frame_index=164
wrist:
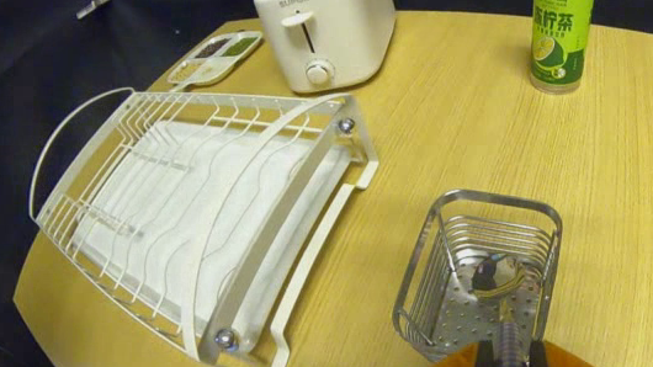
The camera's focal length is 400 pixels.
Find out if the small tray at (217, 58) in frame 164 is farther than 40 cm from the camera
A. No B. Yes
B
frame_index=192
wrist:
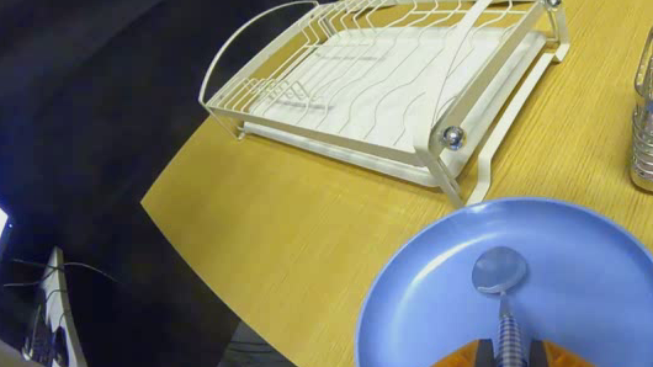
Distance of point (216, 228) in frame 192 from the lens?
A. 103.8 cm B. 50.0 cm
B
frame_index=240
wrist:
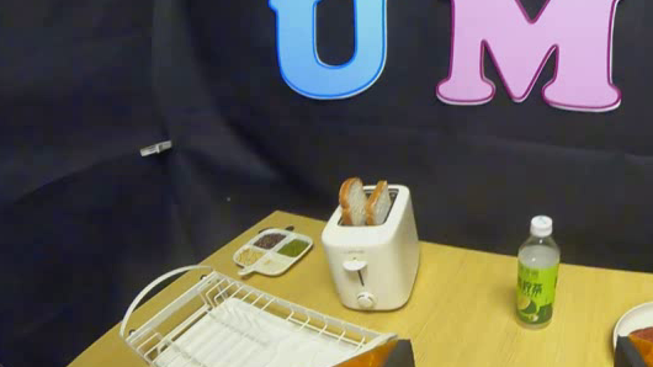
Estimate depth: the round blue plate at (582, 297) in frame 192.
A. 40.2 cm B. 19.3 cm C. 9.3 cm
B
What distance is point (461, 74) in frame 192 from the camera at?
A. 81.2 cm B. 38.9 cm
B
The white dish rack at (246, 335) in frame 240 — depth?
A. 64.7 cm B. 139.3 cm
A
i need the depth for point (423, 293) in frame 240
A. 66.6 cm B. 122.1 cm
A
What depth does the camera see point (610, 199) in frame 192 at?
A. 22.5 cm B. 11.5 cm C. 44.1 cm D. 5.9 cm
A
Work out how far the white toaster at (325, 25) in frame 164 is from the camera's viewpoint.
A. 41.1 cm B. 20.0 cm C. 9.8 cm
A
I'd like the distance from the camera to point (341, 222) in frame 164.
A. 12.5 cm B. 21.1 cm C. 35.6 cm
C
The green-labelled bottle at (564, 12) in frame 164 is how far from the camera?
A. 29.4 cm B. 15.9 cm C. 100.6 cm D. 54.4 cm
A
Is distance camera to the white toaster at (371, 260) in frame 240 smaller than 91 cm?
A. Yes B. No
A
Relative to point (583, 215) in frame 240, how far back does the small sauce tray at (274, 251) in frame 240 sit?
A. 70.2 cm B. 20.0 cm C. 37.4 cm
B
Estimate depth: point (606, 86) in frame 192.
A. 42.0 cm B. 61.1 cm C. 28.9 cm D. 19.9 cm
C
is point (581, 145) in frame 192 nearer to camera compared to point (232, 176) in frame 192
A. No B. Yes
B
